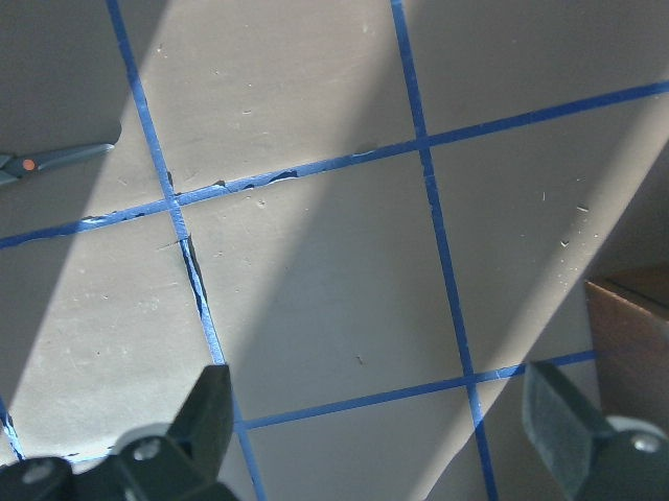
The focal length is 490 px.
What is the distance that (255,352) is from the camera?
48.1 cm

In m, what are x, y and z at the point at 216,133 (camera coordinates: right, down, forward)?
(-0.114, -0.105, 0.441)

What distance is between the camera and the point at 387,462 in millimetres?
503

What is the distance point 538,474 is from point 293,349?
286 mm

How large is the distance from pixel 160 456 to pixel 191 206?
0.38 metres

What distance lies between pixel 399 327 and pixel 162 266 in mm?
235

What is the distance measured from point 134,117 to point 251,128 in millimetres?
106

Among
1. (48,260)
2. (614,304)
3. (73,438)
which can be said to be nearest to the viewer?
(614,304)

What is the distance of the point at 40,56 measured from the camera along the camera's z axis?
0.43 metres

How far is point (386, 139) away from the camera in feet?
1.44

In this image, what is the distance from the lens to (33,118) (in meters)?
0.44

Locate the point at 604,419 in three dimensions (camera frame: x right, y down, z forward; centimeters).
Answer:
(5.7, 3.7, 10.6)

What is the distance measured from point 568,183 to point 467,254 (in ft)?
0.36

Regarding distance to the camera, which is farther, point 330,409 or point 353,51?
point 330,409

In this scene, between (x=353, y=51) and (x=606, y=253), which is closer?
(x=353, y=51)

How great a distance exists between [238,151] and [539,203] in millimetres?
279

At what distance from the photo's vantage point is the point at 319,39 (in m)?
0.42

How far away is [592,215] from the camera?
17.63 inches

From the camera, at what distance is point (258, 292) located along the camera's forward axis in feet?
1.54

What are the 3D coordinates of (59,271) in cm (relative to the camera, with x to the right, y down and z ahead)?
(-27.3, 2.2, 46.9)

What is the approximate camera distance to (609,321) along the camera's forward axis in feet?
1.39

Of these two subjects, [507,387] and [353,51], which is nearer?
[353,51]

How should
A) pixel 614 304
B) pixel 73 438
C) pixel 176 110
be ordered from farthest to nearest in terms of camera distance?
pixel 73 438 > pixel 176 110 > pixel 614 304
